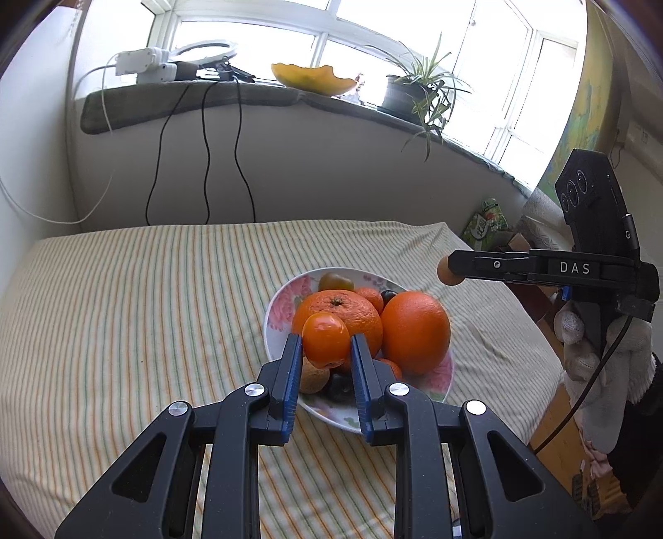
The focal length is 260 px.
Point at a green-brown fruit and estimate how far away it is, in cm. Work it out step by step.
Pixel: (336, 282)
Opposite edges: (319, 282), (352, 281)
Apparent span = sqrt((352 - 319)^2 + (282 - 281)^2) = 33 px
True span: about 3.2 cm
Depth = focal length * true span / apparent span = 260 * 3.2 / 33 = 25.2 cm
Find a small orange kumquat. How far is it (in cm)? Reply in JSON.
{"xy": [326, 340], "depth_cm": 11.3}
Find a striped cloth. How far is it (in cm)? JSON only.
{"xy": [145, 299], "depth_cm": 20.9}
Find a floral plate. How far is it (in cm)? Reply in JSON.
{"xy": [277, 315], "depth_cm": 21.0}
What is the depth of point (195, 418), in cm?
6.4
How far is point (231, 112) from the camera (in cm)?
34.9
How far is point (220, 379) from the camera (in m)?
0.180
